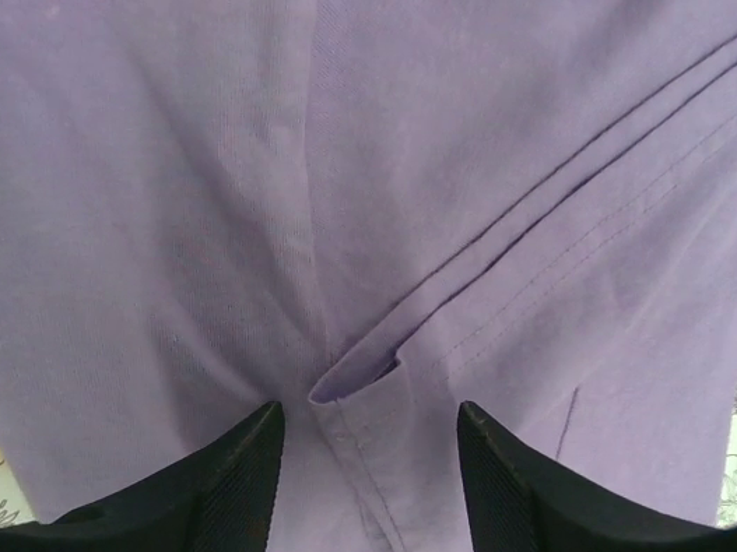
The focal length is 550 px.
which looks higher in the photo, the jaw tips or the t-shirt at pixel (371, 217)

The t-shirt at pixel (371, 217)

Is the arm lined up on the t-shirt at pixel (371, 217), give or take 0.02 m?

No

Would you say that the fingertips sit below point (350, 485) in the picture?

No

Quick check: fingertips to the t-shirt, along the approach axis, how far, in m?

0.035 m

